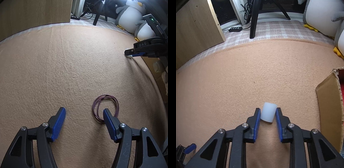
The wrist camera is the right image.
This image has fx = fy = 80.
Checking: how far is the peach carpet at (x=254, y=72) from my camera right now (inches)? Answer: 6.2 inches
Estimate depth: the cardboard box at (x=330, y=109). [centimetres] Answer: 6.6 centimetres
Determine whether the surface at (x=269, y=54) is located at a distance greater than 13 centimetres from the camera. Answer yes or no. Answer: yes
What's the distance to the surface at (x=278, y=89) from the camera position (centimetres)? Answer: 13.4 centimetres
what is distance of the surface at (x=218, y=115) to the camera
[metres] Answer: 0.142 metres
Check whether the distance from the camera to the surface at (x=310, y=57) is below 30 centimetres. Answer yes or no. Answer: yes
